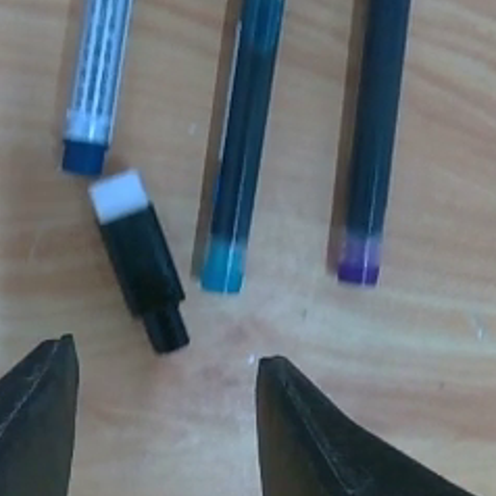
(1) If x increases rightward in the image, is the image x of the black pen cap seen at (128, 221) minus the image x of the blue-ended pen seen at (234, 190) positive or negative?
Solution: negative
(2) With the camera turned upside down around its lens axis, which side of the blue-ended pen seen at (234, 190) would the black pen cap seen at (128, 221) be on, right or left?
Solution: right
